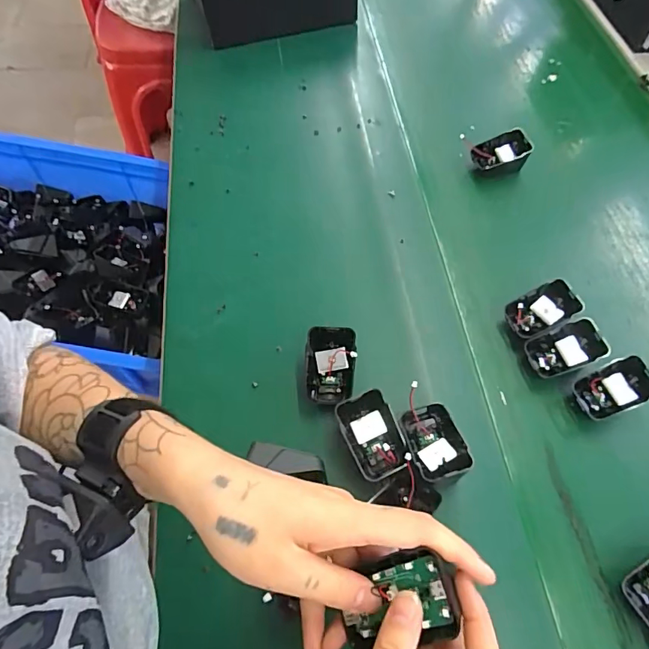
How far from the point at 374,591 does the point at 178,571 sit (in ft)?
0.61

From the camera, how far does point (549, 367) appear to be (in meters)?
0.42

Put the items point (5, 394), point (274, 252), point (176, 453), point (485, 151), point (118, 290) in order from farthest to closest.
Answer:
point (118, 290) → point (485, 151) → point (274, 252) → point (5, 394) → point (176, 453)

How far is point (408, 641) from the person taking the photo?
213 millimetres

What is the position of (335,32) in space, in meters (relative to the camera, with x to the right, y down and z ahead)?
(0.023, -0.458, 0.740)

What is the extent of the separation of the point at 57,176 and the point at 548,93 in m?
0.88

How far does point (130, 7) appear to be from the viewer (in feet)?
3.82

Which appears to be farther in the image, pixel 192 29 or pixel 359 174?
pixel 192 29

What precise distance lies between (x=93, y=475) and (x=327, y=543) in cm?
16.0

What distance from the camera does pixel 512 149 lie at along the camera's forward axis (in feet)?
1.85

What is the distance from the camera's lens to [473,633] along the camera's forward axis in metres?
0.21

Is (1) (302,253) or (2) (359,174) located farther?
(2) (359,174)

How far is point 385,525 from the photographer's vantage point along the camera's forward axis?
232 millimetres

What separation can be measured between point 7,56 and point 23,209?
1623mm

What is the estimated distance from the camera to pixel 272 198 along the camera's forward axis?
1.868ft

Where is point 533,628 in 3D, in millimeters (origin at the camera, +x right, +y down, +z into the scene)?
(166, 242, 337)

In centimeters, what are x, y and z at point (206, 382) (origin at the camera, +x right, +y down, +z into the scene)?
(-11.0, 5.7, 44.7)

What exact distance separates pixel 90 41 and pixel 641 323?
2.38 m

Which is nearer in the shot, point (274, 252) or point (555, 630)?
point (555, 630)

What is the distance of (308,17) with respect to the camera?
722 mm

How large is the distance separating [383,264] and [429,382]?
0.14 meters

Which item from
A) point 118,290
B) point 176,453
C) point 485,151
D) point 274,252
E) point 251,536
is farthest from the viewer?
point 118,290

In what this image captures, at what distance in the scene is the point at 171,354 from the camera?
471mm
